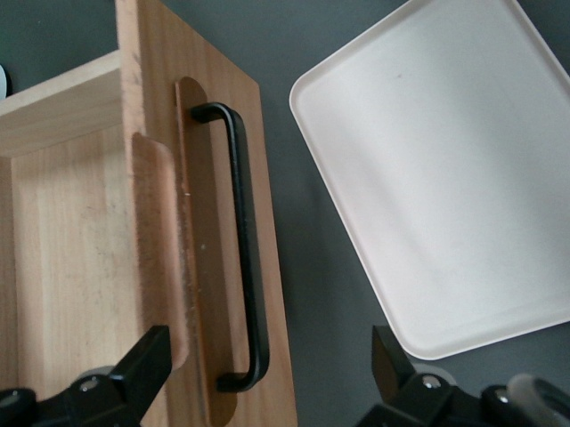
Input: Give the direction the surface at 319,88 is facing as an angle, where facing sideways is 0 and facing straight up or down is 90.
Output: 89°
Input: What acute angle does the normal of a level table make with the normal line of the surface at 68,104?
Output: 86°
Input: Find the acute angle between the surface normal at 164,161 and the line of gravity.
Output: 29°
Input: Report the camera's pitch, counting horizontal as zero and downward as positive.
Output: 66°
